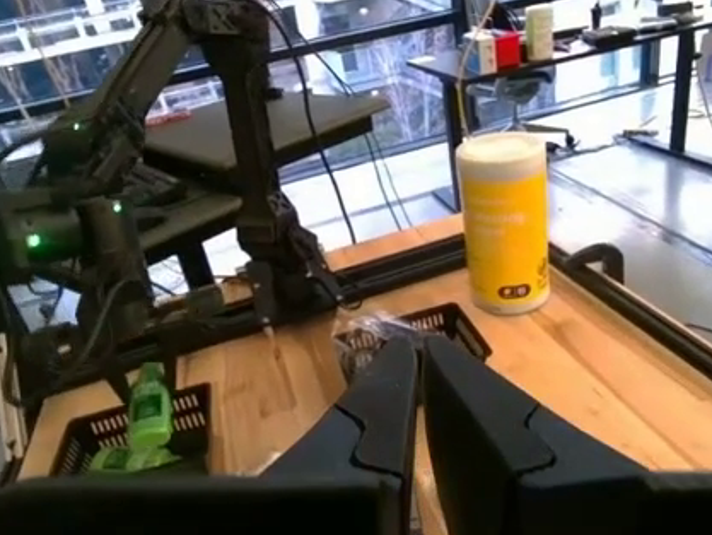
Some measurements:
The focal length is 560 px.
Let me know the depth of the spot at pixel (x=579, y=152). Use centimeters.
The camera is 350.2 cm from the spot at pixel (x=579, y=152).
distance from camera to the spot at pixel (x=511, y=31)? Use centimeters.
The depth is 240.9 cm.
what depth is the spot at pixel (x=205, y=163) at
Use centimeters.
About 113.6 cm.
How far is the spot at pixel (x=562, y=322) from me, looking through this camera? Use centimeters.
Around 68.2 cm.
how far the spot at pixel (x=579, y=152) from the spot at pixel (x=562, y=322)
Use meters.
Roughly 3.162 m in a straight line.
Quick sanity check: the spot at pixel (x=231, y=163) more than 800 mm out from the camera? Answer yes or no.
Yes
